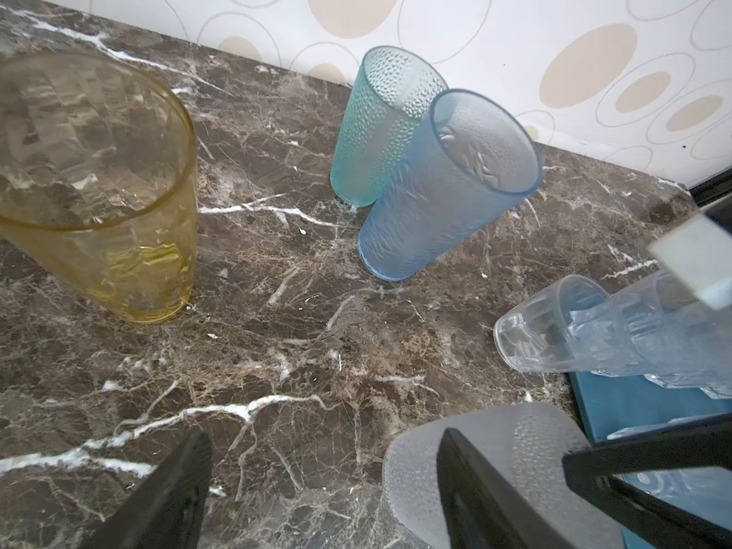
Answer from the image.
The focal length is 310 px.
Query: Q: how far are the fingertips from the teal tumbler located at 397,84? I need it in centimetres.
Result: 28.6cm
